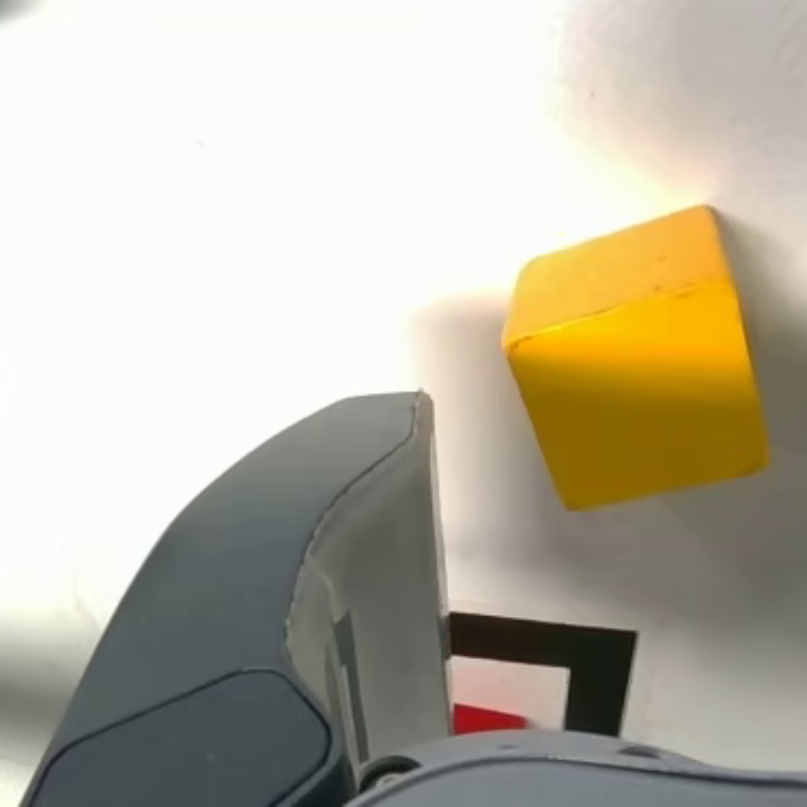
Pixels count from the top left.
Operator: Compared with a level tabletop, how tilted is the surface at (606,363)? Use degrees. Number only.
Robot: 5
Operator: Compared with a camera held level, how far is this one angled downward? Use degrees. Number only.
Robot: 58
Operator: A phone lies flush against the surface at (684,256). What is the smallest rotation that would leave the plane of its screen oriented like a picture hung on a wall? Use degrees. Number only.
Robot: 1
